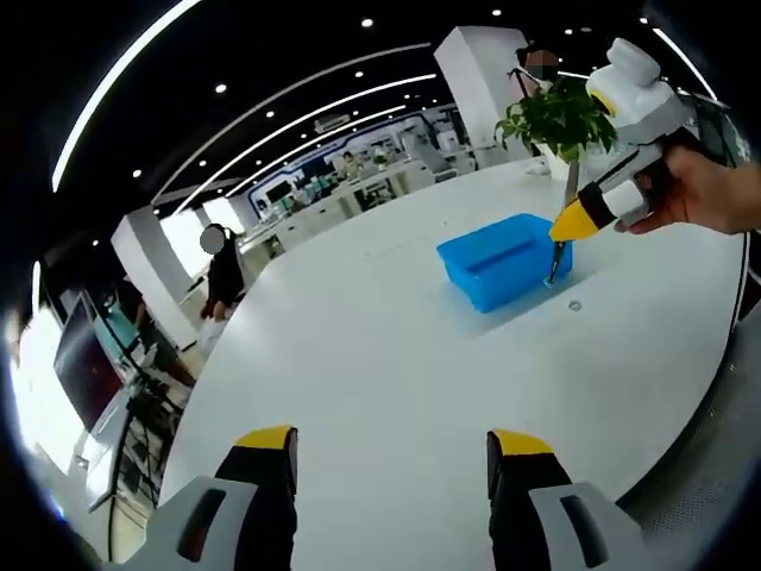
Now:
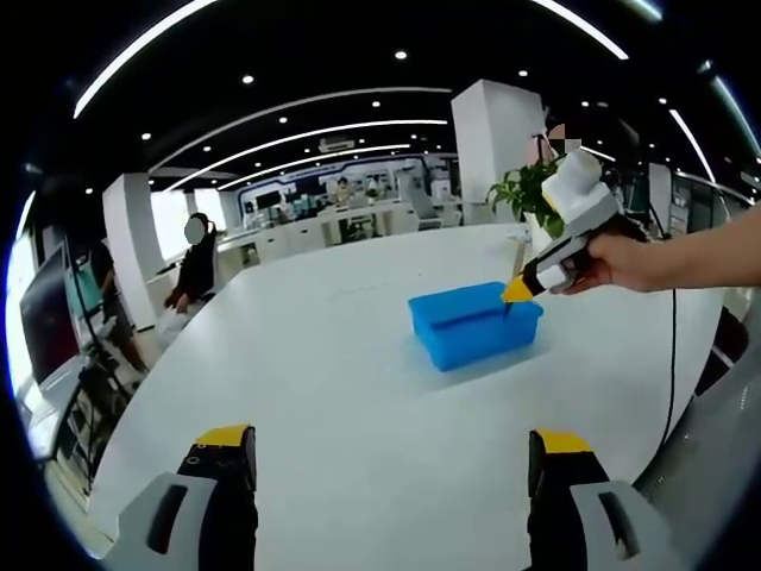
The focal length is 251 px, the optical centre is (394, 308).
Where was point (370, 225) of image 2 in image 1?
[386, 190]
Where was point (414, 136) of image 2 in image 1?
[407, 95]
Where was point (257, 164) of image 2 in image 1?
[258, 162]
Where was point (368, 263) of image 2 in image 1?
[390, 224]
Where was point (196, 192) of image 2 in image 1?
[205, 205]
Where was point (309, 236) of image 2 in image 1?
[328, 214]
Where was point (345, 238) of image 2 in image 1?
[365, 208]
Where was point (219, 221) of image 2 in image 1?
[235, 225]
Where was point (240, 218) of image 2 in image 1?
[256, 216]
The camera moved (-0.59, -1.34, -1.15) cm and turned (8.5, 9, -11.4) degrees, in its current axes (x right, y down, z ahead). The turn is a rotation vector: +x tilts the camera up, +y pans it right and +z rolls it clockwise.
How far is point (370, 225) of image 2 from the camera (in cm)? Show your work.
In image 1: (386, 190)
Lens distortion: too large to triangulate
Estimated depth ≈ 459.1 cm
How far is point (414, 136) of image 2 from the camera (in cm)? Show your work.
In image 1: (407, 95)
Lens distortion: too large to triangulate
Estimated depth ≈ 445.6 cm
